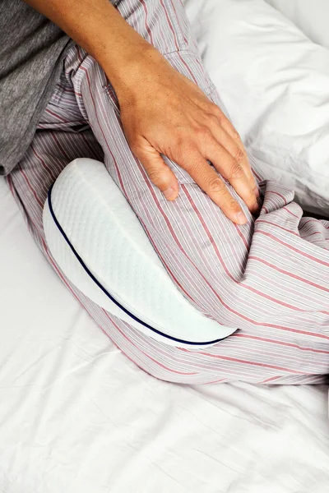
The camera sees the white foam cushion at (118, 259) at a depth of 85 centimeters.
